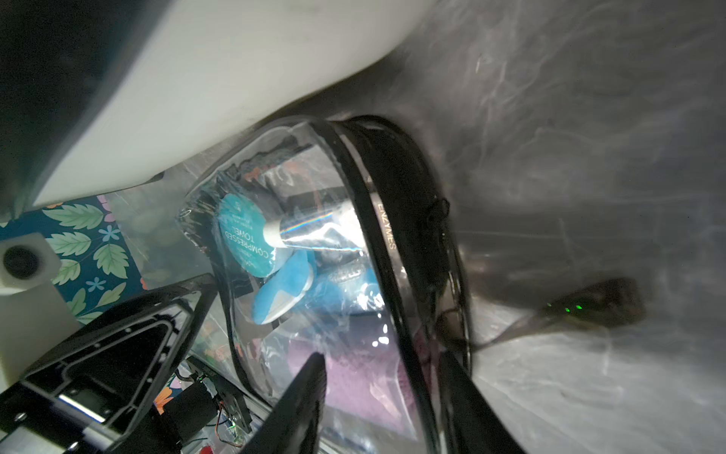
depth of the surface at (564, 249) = 3 inches
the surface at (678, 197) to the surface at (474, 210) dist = 2 inches
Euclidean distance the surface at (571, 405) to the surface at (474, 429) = 3 inches
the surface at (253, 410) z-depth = 14 inches
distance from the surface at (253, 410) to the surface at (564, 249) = 18 inches
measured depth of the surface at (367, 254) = 4 inches
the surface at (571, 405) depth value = 4 inches
